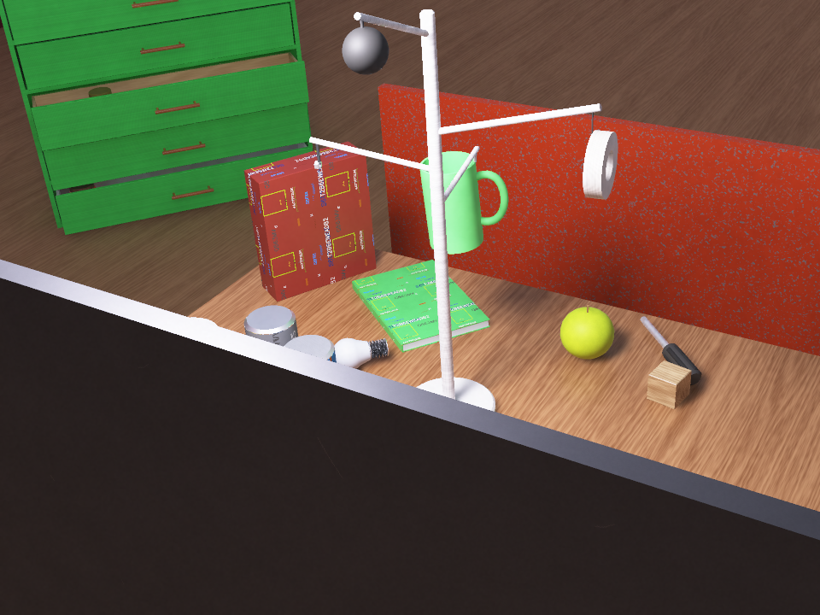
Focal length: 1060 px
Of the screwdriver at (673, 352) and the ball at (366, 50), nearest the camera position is the ball.
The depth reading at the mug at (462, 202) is 1.30m.
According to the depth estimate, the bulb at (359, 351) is 1.43m from the camera.
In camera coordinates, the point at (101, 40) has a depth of 3.10m.
